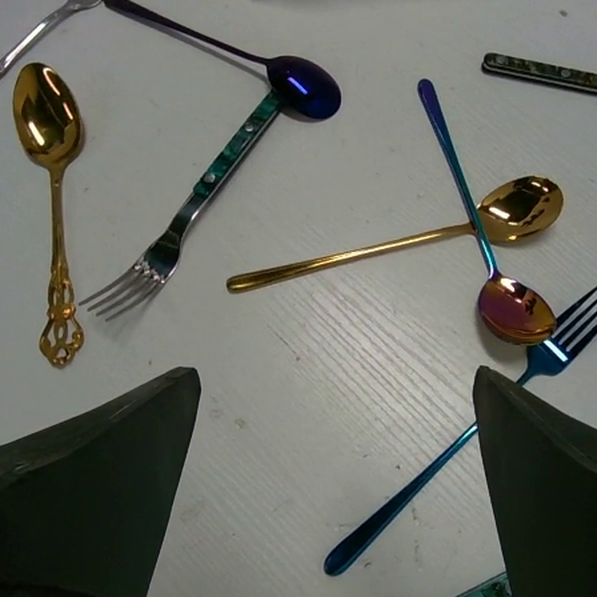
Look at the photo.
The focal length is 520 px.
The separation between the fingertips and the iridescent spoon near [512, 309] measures 16.7cm.
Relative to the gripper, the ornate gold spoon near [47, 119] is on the left.
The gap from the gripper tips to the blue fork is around 18.1cm.
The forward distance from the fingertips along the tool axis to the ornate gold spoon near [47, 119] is 23.2cm.
